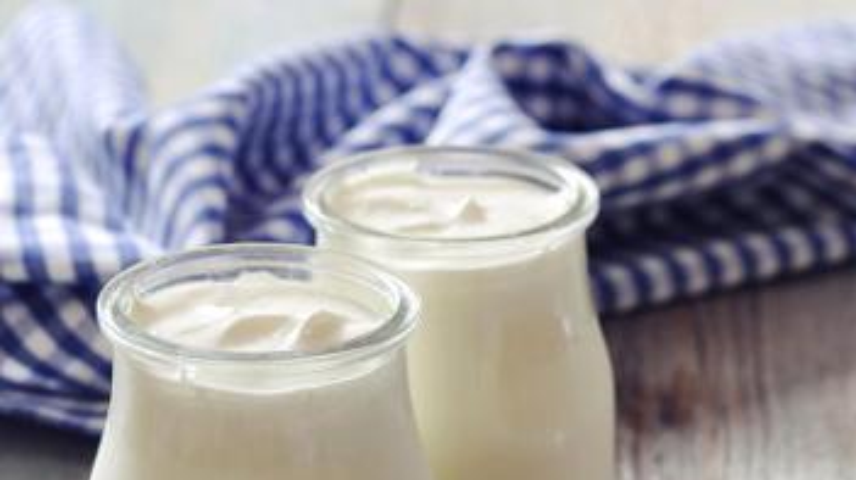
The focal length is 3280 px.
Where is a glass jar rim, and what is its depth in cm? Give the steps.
Position in the image: (259, 259)
Edge pixels: (96, 303), (418, 303)
Size in the image = 418 - 96 = 322 px
Real size ~ 5.8 cm
Depth = focal length * real size / size in the image = 3280 * 5.8 / 322 = 59.1 cm
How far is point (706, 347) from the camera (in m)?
0.79
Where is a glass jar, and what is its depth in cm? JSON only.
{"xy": [496, 352], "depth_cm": 63.4}
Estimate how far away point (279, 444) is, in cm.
57.4
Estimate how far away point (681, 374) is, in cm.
77.3
